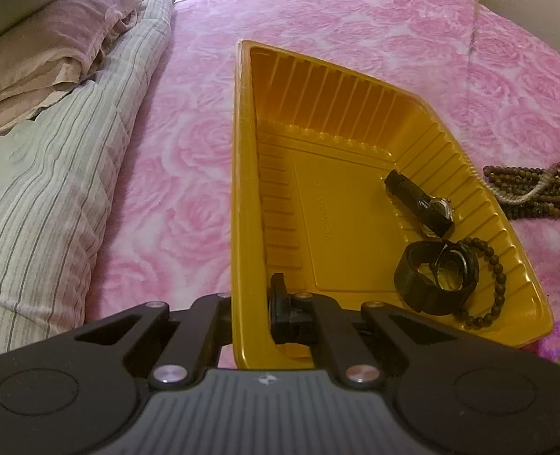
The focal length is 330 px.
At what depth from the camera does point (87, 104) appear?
1.131ft

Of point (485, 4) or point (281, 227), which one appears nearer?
point (281, 227)

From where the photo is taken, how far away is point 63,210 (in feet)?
0.820

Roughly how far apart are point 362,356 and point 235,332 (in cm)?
4.6

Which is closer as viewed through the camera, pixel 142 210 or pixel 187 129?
pixel 142 210

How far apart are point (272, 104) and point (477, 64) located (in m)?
0.378

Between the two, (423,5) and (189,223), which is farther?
(423,5)

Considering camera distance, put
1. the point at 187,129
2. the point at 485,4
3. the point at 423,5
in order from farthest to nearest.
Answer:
the point at 485,4 > the point at 423,5 > the point at 187,129

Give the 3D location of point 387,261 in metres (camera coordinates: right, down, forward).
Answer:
(0.077, 0.025, 0.227)

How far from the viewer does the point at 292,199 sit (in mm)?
234

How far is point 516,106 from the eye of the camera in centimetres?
33.2

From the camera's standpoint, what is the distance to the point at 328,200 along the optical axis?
0.805 feet

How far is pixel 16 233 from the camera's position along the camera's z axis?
0.209 meters

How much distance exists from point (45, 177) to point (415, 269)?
34.1 centimetres

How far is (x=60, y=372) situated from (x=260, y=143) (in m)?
0.233

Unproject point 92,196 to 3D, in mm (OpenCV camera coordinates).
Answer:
(-189, -28, 290)

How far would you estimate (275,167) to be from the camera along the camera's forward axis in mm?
248

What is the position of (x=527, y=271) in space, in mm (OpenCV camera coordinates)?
(169, 34, 176)

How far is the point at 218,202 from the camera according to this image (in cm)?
31.9

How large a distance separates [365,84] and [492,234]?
6.99 inches

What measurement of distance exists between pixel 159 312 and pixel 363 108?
0.276m

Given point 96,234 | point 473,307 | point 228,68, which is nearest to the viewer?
point 473,307

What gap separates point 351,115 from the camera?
0.299 meters
